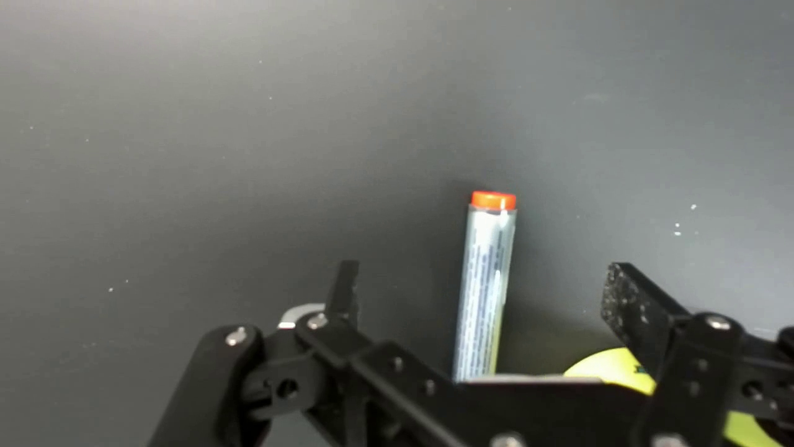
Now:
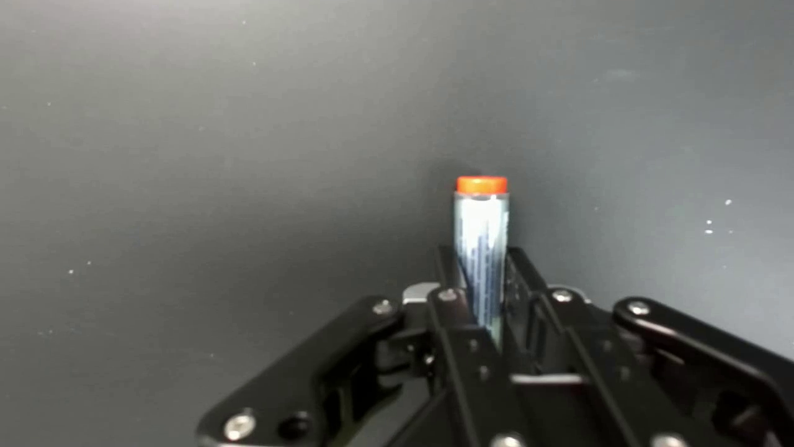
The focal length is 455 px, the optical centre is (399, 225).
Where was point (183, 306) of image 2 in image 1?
[214, 308]
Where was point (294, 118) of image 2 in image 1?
[312, 139]
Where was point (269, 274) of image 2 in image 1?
[291, 278]
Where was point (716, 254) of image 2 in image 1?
[683, 253]
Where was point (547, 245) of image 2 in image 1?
[536, 248]
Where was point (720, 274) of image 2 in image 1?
[687, 271]
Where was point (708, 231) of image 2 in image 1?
[677, 233]
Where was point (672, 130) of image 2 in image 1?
[644, 146]
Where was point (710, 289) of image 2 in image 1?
[679, 284]
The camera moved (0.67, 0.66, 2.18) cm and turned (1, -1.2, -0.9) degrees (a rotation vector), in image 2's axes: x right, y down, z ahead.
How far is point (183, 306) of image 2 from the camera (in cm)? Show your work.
Match in image 1: (214, 308)
Lens distortion: small
Corrected for the turn = (214, 308) rotated by (-1, 1.2, 0.9) degrees = (223, 313)
Shift in x = 223 - 183 = 40 px
Pixels from centre = 223 - 399 = -176 px
Depth = (focal length * move right - pixels from centre * move ahead) / shift = (455 * 0.67 - (-176) * 2.18) / 40 = (304.85 - (-383.68)) / 40 = 688.53 / 40 = 17.2 cm
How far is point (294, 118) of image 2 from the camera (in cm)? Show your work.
Match in image 1: (312, 139)
Lens distortion: small
Corrected for the turn = (312, 139) rotated by (-1, 1.2, 0.9) degrees = (323, 146)
Shift in x = 323 - 294 = 29 px
Pixels from centre = 323 - 399 = -76 px
Depth = (focal length * move right - pixels from centre * move ahead) / shift = (455 * 0.67 - (-76) * 2.18) / 29 = (304.85 - (-165.68)) / 29 = 470.53 / 29 = 16.2 cm
